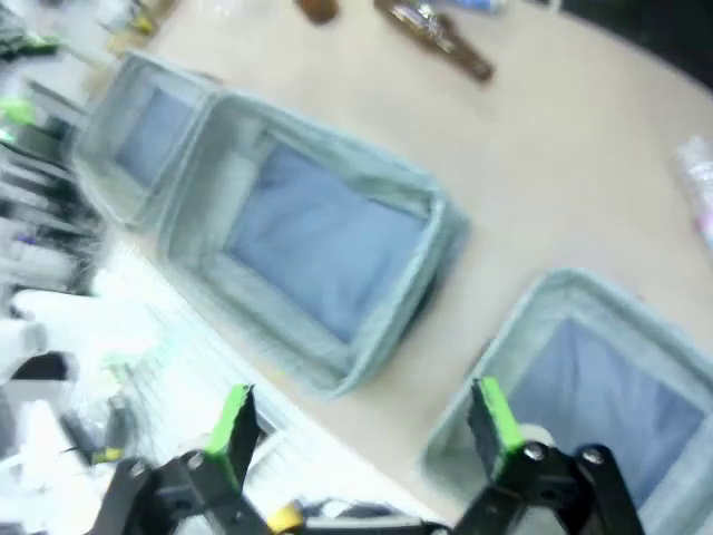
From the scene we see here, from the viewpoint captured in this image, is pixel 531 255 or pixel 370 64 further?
pixel 370 64

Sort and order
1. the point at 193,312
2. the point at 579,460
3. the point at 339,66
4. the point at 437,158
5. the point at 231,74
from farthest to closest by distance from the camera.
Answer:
the point at 193,312
the point at 231,74
the point at 339,66
the point at 437,158
the point at 579,460

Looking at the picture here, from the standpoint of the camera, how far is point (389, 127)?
0.454 m

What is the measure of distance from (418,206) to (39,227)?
7.348 ft

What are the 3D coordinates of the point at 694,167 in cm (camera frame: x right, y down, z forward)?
(36.5, -11.6, 31.4)

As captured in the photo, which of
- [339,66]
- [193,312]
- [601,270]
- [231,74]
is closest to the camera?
[601,270]

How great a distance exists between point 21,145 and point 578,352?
8.235ft

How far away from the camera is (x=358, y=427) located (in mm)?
421

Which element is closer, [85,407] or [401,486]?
[401,486]

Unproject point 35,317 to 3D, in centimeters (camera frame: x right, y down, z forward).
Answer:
(-56.1, 7.3, 53.6)

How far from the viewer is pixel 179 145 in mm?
458

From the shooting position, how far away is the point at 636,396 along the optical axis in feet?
1.018

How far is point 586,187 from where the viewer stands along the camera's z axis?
363mm

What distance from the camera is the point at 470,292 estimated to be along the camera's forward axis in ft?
1.301

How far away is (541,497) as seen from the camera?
85 millimetres

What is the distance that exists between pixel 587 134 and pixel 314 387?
38.5cm

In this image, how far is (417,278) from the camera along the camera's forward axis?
33.0 centimetres

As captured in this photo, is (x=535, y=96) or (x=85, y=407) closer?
(x=535, y=96)

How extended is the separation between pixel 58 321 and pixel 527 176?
0.760 m

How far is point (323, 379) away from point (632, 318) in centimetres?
29.6

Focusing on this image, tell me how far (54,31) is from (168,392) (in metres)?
1.769

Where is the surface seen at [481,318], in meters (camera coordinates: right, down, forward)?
(0.124, 0.043, 0.389)

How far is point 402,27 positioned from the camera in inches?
16.99
